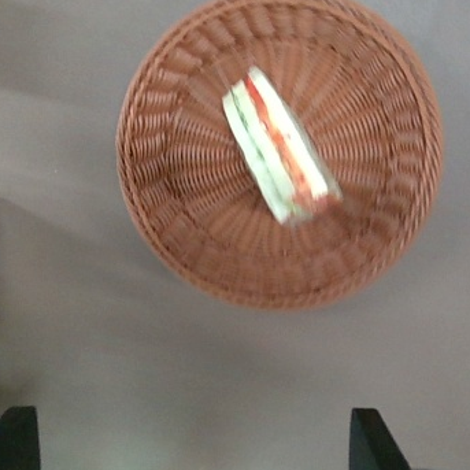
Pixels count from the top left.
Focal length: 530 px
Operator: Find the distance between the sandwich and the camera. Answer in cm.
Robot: 43.9
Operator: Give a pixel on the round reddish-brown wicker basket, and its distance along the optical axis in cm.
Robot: (x=181, y=228), 53.8 cm
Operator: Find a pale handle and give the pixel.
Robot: Not in the image.
